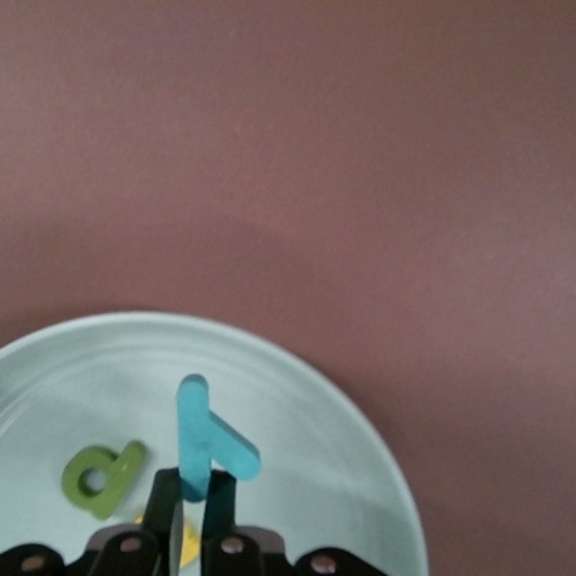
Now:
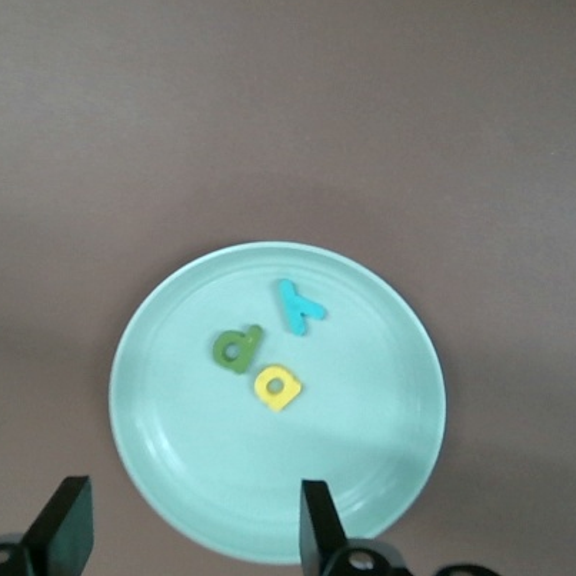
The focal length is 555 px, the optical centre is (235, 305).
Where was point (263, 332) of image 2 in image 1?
[148, 454]
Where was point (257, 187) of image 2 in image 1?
[158, 222]
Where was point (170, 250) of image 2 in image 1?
[12, 308]
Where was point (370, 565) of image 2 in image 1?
on the gripper
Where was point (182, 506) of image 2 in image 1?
out of view
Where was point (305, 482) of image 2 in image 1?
on the gripper
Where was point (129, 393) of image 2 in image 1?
out of view
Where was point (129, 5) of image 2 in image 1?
out of view
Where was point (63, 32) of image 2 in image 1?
out of view
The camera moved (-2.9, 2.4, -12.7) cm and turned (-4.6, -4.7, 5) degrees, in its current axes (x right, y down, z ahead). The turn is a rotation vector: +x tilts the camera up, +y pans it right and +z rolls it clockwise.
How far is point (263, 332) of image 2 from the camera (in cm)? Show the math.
Same point in image 1: (148, 454)
Lens distortion: small
Without the rotation = (148, 454) rotated by (4.6, 4.7, -5) degrees = (206, 411)
Disparity in y = 411 - 332 = 79 px
Pixels from centre = 411 - 305 = 106 px
Depth = (focal length · move down - pixels from centre · move ahead) / disparity = (555 · 2.4 - 106 · (-12.7)) / 79 = (1332 - (-1346.2)) / 79 = 2678.2 / 79 = 33.9 cm
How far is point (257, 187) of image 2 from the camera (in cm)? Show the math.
Same point in image 1: (158, 222)
Lens distortion: small
Without the rotation = (158, 222) rotated by (4.6, 4.7, -5) degrees = (194, 182)
Disparity in x = 194 - 257 = -63 px
Pixels from centre = 194 - 235 = -41 px
Depth = (focal length · move right - pixels from centre · move ahead) / disparity = (555 · (-2.9) - (-41) · (-12.7)) / (-63) = (-1609.5 - 520.7) / (-63) = -2130.2 / (-63) = 33.8 cm
